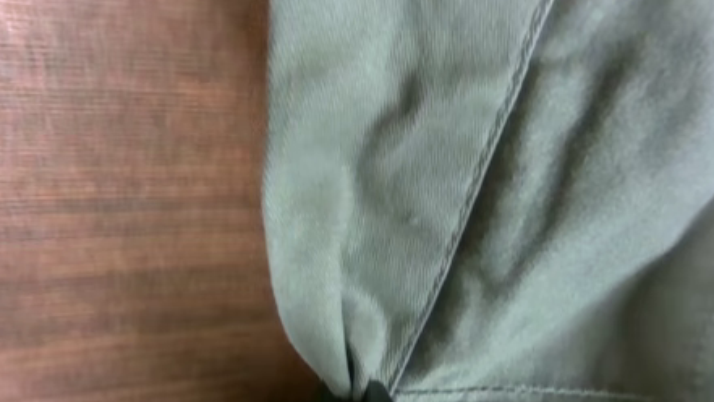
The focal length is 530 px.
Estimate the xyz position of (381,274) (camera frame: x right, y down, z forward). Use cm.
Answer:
(0.5, 1.6, 11.0)

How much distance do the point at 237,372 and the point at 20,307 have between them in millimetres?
44

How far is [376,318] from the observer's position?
11.2cm

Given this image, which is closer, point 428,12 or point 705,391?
point 428,12

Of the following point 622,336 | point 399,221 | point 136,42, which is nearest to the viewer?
point 136,42

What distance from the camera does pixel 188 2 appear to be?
8.4 cm

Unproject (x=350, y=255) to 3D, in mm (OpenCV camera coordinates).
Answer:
(-1, 11, 107)

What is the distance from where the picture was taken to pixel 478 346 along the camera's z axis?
0.12m

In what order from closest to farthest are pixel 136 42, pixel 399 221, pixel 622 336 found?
pixel 136 42 < pixel 399 221 < pixel 622 336

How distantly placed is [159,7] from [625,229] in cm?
11.2

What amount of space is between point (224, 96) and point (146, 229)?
0.092ft

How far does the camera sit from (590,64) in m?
0.11

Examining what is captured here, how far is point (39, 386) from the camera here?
0.326 feet

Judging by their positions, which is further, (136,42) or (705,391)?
(705,391)

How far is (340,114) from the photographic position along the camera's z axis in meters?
0.10

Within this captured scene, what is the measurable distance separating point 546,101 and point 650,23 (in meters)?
0.03

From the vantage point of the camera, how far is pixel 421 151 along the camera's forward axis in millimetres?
105

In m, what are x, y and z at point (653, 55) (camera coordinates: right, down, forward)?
(0.063, -0.031, 0.113)

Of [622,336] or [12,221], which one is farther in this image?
[622,336]

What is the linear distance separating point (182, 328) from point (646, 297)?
0.394 feet

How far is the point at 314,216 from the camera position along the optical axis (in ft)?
0.33

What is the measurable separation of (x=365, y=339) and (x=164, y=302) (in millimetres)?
42

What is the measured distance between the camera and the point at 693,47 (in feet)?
0.38
